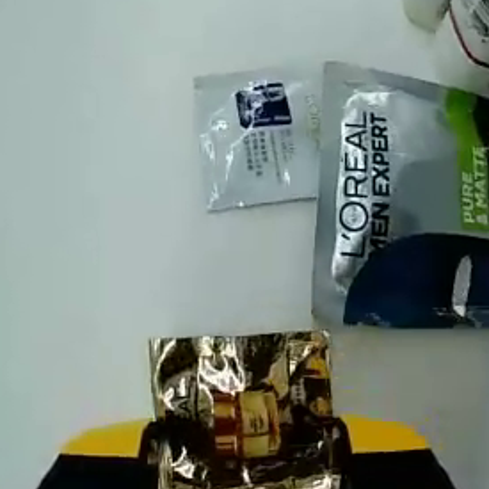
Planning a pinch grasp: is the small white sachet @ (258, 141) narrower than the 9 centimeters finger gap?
yes
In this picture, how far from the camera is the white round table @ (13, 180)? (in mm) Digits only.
153
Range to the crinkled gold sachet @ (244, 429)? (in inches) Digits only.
4.5
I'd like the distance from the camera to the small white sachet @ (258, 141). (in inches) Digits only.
6.0
